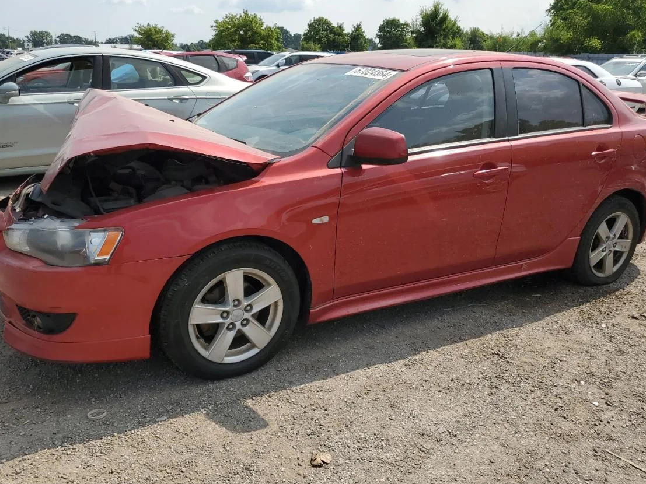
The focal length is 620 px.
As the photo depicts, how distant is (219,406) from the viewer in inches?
117

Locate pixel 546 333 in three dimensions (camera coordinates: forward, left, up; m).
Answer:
(3.94, -1.42, -0.58)

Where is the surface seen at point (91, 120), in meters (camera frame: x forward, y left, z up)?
(3.27, 1.23, 0.65)

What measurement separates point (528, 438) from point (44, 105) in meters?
6.12

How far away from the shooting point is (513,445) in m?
2.80

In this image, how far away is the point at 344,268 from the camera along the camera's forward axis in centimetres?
338

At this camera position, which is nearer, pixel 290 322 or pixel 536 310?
pixel 290 322

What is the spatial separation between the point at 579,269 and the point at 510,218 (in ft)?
3.20

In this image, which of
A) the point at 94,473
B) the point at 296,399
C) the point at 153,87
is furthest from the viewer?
the point at 153,87

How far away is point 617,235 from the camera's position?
4.58 meters

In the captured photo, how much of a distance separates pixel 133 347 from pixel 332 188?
127 cm

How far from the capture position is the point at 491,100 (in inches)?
150

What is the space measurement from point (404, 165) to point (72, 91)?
5052 millimetres

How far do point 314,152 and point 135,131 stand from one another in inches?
35.8

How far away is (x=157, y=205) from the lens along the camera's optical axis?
286 centimetres

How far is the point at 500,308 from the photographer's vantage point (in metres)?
4.29

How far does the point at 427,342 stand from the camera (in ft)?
12.2

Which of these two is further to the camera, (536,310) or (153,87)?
(153,87)

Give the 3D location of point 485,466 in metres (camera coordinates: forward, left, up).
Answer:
(2.66, -0.70, -0.96)

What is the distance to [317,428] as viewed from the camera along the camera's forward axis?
2.86 meters

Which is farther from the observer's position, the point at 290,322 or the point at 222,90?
the point at 222,90

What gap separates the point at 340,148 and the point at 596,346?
201 centimetres

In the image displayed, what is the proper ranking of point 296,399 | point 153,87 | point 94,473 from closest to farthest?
point 94,473 → point 296,399 → point 153,87
